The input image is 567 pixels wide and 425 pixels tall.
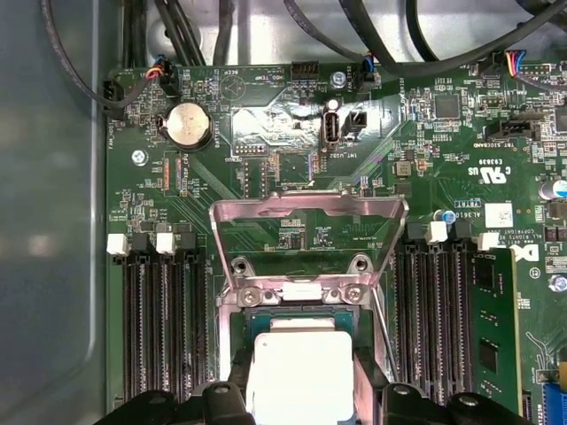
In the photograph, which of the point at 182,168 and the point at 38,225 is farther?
the point at 182,168

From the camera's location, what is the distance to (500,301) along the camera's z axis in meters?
0.14

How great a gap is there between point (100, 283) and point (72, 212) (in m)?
0.04

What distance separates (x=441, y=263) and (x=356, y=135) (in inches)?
2.78

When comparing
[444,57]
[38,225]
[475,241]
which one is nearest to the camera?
[38,225]

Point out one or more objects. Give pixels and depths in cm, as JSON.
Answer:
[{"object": "load plate", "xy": [306, 222], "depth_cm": 16.4}, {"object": "motherboard socket", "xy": [301, 297], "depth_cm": 15.6}, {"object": "cpu", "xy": [299, 373], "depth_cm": 15.0}]

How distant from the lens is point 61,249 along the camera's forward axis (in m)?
0.14

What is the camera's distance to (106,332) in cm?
15.9

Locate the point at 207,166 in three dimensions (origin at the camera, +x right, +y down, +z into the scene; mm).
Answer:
(-35, -23, 165)

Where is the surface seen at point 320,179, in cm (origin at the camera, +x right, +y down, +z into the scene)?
(1.8, -1.7, 16.5)

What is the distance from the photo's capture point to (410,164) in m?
0.17

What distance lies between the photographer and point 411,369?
0.16m

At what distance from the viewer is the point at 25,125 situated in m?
0.12

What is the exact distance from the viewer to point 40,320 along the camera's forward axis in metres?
0.12

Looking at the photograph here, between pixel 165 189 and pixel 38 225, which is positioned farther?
pixel 165 189

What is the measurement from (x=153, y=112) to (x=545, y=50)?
0.20 meters

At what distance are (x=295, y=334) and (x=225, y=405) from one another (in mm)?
62

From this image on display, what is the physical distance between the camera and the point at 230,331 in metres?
0.16
